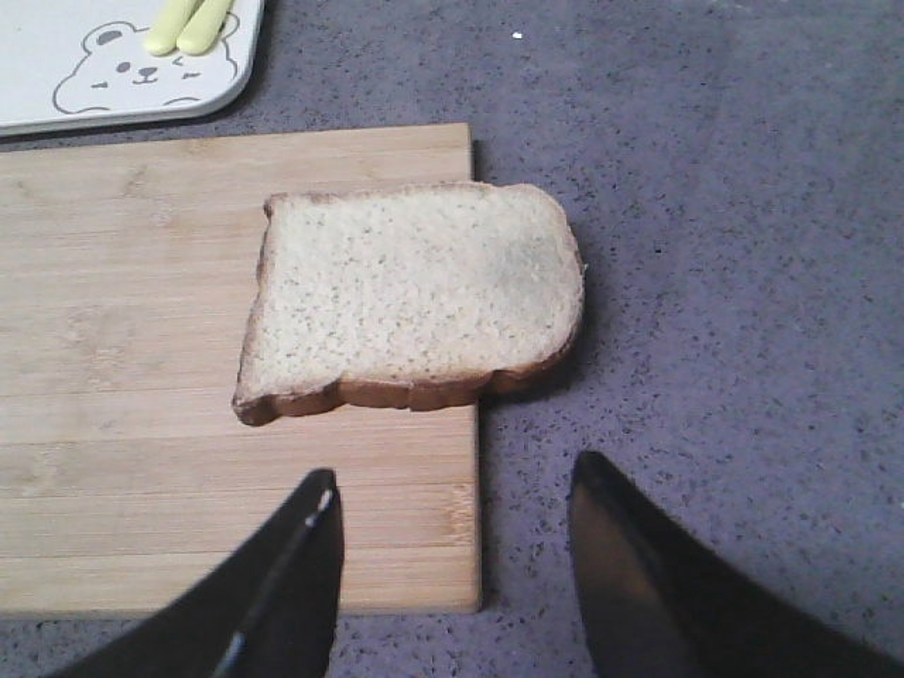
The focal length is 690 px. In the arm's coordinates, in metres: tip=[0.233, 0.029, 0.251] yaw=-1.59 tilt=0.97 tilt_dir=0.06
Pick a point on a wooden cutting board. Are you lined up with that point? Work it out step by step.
Wooden cutting board: at (136, 479)
Spot straight below the gripper: (517, 664)
Offset right in the image ≈ -0.140 m
Offset up in the image ≈ 0.065 m
Image right, in the arm's axes = (cos(yaw), sin(yaw)) = (cos(-1.59), sin(-1.59)) = (-0.019, -1.000)
Image up, in the arm's axes = (-sin(yaw), cos(yaw)) = (1.000, -0.019)
Move = offset right × image right + offset up × image up = -0.140 × (-0.019, -1.000) + 0.065 × (1.000, -0.019) = (0.068, 0.139) m
New position = tip + move = (0.233, 0.029) + (0.068, 0.139) = (0.301, 0.168) m
Distance to move = √(0.068² + 0.139²) = 0.155 m
Lined up (within 0.02 m)? 0.155 ≥ 0.02, so no
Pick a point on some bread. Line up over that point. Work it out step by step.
Bread: at (418, 297)
Spot straight below the gripper: (517, 664)
Offset right in the image ≈ -0.029 m
Offset up in the image ≈ 0.130 m
Image right, in the arm's axes = (cos(yaw), sin(yaw)) = (cos(-1.59), sin(-1.59)) = (-0.019, -1.000)
Image up, in the arm's axes = (-sin(yaw), cos(yaw)) = (1.000, -0.019)
Move = offset right × image right + offset up × image up = -0.029 × (-0.019, -1.000) + 0.130 × (1.000, -0.019) = (0.131, 0.027) m
New position = tip + move = (0.233, 0.029) + (0.131, 0.027) = (0.364, 0.056) m
Distance to move = √(0.131² + 0.027²) = 0.134 m
Lined up before moving (within 0.02 m)? 0.134 ≥ 0.02, so no
